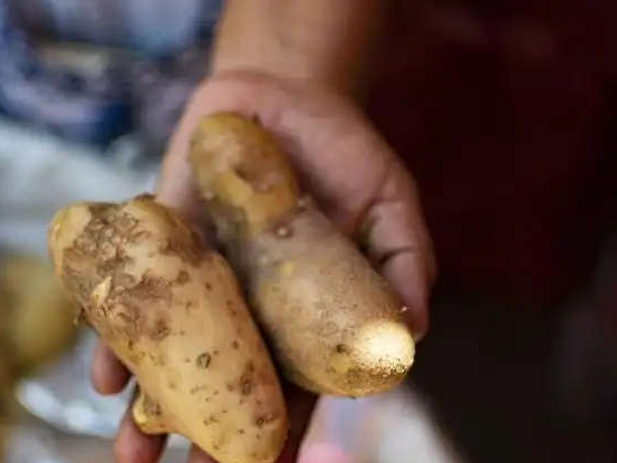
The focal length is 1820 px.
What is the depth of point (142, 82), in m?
1.010
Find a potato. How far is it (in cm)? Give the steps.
Location: (298, 266)
Endpoints: (204, 118), (381, 391)
Span in the image = sqrt((381 - 204)^2 + (391 - 118)^2) = 325 px
Actual span ≈ 13.0 cm
Distance = focal length * actual span / span in the image = 1820 * 13.0 / 325 = 72.8 cm
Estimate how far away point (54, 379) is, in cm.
99.8
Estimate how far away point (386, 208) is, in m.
0.769
